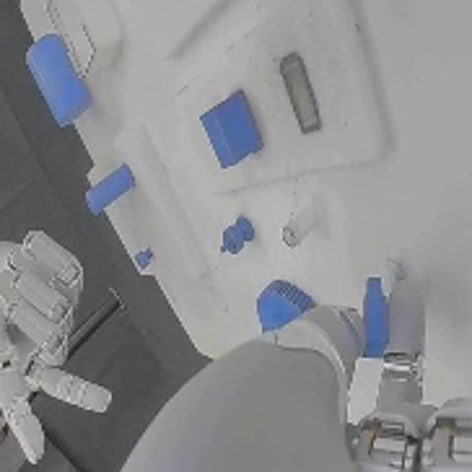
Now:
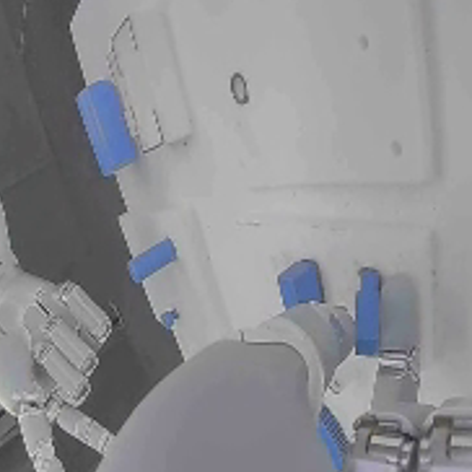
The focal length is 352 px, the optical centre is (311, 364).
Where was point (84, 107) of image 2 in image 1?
[33, 65]
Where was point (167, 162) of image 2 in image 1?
[113, 87]
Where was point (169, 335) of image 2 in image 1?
[152, 282]
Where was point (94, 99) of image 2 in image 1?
[41, 53]
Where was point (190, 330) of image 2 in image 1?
[164, 261]
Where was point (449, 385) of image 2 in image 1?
[415, 172]
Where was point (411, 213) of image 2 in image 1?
out of view
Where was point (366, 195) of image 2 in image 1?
out of view
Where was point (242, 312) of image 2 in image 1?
[201, 210]
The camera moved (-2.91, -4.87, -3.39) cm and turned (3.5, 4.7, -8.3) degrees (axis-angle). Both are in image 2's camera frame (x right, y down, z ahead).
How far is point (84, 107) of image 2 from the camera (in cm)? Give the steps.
In image 1: (33, 65)
Lens distortion: too large to triangulate
Depth ≈ 21.4 cm
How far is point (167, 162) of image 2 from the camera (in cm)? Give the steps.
In image 1: (113, 87)
Lens distortion: too large to triangulate
Depth ≈ 22.9 cm
